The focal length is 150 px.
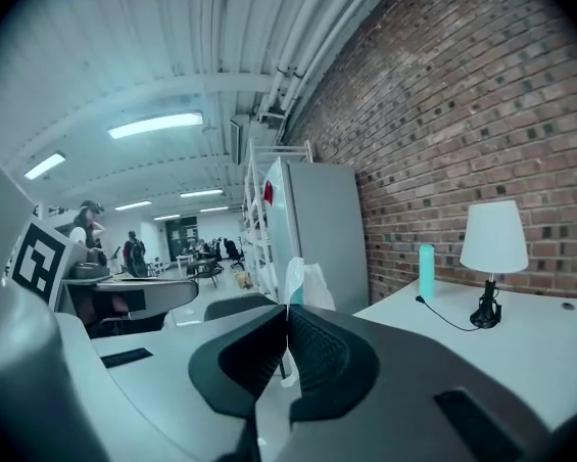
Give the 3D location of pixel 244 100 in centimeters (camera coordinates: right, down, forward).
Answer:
(-60.4, -176.5, 167.9)

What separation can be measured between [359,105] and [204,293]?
3.847 metres

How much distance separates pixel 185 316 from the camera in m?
2.089

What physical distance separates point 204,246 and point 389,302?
4383 mm

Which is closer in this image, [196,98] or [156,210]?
[196,98]

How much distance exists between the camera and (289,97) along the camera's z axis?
1.323m

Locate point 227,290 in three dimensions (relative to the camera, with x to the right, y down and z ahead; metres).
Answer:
(-1.295, 1.266, 3.040)

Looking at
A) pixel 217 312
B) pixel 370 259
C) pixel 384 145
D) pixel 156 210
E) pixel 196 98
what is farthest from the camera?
pixel 156 210

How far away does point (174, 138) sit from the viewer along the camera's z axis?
2.030 metres

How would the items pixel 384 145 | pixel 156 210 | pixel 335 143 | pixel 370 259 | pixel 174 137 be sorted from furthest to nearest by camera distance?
1. pixel 156 210
2. pixel 174 137
3. pixel 335 143
4. pixel 370 259
5. pixel 384 145

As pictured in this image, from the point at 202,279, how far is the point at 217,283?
779 mm

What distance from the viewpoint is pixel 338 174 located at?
947mm

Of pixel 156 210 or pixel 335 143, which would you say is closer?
pixel 335 143

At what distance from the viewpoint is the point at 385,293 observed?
3.060 feet

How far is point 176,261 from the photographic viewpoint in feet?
13.209

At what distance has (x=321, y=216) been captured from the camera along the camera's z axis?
891 mm

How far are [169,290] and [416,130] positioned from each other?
1.075m

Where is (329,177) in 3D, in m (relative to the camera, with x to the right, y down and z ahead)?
(0.257, -0.337, 0.921)

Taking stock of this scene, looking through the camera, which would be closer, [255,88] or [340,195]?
[340,195]

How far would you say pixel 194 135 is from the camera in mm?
2127

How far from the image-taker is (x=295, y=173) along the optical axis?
84.8cm

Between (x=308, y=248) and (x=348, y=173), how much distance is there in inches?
23.21

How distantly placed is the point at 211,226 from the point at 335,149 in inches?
155.43
